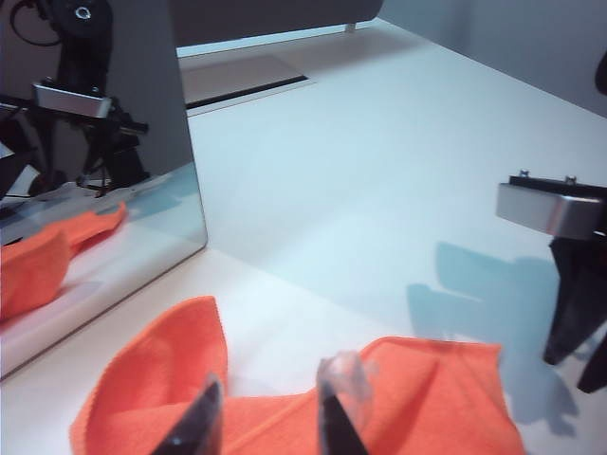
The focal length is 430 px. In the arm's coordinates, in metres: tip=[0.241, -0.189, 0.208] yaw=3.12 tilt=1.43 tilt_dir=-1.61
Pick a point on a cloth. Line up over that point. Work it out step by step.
Cloth: pixel (436, 399)
Where the gripper would land: below the picture
Gap right in the picture ≈ 0.123 m
Gap up in the picture ≈ 0.117 m
Picture right, in the arm's axes = (cos(yaw), sin(yaw)) = (cos(3.12), sin(3.12)) = (-1.000, 0.022)
Picture up, in the arm's axes = (-sin(yaw), cos(yaw)) = (-0.022, -1.000)
Move = gap right × picture right + gap up × picture up = 0.123 × (-1.000, 0.022) + 0.117 × (-0.022, -1.000) = (-0.126, -0.114) m
Goal = tip + move = (0.241, -0.189) + (-0.126, -0.114) = (0.115, -0.303) m
Length of the move = √((-0.126)² + (-0.114)²) = 0.170 m
Already lined up (within 0.02 m)? 0.170 ≥ 0.02, so no
